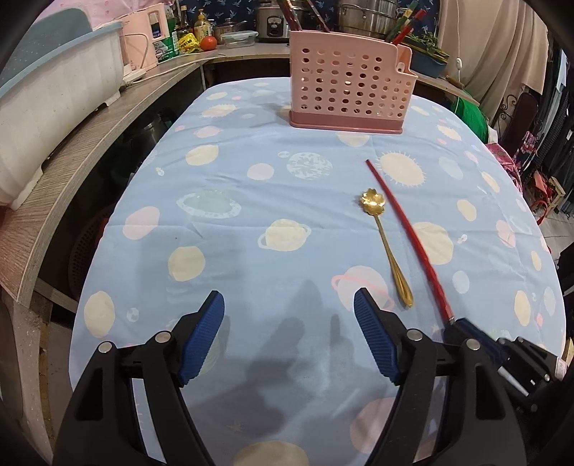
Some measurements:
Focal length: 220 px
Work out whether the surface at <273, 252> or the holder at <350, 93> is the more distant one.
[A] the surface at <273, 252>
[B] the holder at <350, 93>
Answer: [B]
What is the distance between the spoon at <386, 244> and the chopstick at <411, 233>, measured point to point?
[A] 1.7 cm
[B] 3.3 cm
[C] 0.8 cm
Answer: [B]
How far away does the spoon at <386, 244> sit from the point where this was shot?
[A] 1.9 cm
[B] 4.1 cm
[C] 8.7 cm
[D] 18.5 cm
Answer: [D]
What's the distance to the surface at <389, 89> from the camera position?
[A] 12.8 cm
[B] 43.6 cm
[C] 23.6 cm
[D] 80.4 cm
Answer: [C]
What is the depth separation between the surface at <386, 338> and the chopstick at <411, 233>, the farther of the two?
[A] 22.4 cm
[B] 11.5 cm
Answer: [B]
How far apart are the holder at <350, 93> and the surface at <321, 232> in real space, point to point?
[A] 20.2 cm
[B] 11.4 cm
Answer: [A]
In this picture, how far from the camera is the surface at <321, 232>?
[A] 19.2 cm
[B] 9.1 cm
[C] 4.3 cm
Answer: [A]
